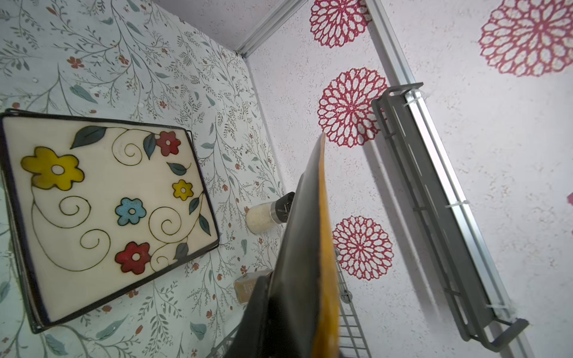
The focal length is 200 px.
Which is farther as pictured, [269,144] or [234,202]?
[269,144]

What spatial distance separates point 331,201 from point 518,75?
470 mm

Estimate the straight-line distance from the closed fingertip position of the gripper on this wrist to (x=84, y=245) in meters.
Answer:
0.263

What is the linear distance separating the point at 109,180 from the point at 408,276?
2.133ft

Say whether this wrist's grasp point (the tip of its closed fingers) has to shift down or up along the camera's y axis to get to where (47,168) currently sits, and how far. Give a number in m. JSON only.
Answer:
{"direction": "up", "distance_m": 0.056}

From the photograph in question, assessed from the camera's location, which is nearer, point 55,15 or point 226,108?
point 55,15

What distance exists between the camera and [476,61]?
1.411 feet

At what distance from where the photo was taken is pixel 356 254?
0.585 metres

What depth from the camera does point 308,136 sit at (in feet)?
2.155

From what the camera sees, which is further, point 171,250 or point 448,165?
point 448,165

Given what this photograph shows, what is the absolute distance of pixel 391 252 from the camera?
53.6cm

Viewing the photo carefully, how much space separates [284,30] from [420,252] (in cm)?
76.2

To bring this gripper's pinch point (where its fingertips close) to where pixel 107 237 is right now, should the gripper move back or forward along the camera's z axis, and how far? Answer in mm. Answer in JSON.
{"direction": "forward", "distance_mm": 151}

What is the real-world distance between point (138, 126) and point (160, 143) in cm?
4.0

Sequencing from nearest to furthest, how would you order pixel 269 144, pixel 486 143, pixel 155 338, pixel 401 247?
pixel 155 338 < pixel 486 143 < pixel 401 247 < pixel 269 144

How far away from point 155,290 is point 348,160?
20.46 inches

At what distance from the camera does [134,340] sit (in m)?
0.260

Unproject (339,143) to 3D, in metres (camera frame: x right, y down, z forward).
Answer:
(0.167, -0.086, 0.604)

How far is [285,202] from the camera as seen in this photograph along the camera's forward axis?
1.386 ft

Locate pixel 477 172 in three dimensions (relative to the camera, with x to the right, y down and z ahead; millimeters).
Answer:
(420, -3, 435)

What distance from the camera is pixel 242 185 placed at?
1.684 feet

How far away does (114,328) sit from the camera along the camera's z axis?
0.249 meters

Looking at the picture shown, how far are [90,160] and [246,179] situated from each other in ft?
1.025

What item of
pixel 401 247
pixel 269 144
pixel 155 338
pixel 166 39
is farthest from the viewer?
pixel 269 144

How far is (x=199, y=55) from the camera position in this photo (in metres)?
0.542

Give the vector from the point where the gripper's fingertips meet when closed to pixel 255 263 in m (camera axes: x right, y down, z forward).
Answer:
(-0.065, 0.144, 0.370)

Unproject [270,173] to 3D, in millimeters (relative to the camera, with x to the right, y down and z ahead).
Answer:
(-42, -1, 629)
